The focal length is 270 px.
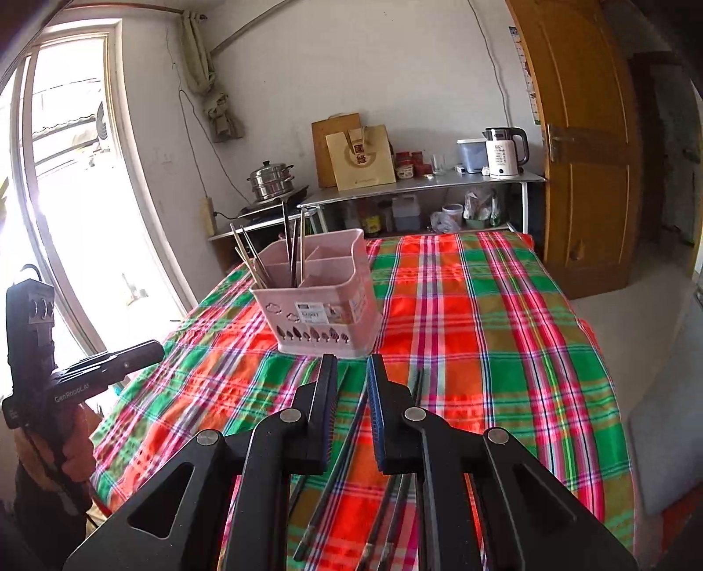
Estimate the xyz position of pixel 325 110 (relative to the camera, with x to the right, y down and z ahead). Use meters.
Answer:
(-0.147, -1.127, 1.375)

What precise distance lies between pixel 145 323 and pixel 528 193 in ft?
11.42

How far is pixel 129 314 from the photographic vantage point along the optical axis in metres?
2.74

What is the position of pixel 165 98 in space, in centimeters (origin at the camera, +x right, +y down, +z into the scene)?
(-107.4, -114.7, 97.8)

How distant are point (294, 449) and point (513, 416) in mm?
240

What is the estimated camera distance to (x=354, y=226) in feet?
5.14

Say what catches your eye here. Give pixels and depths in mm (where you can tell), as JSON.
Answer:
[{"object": "window", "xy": [66, 176]}, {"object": "pink utensil holder", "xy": [321, 303], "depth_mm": 313}]

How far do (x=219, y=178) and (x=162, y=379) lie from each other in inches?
60.14

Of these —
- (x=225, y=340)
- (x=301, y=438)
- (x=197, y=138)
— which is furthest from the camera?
(x=197, y=138)

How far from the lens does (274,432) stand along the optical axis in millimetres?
69

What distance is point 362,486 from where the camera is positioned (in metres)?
0.20

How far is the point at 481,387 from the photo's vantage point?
25.2 centimetres

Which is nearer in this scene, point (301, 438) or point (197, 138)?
point (301, 438)

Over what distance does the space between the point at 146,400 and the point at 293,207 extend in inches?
49.01

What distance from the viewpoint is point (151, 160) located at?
1.03 m

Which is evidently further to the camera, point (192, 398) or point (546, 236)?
point (546, 236)

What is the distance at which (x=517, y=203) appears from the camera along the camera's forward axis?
1250mm

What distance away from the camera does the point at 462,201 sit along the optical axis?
1451 mm
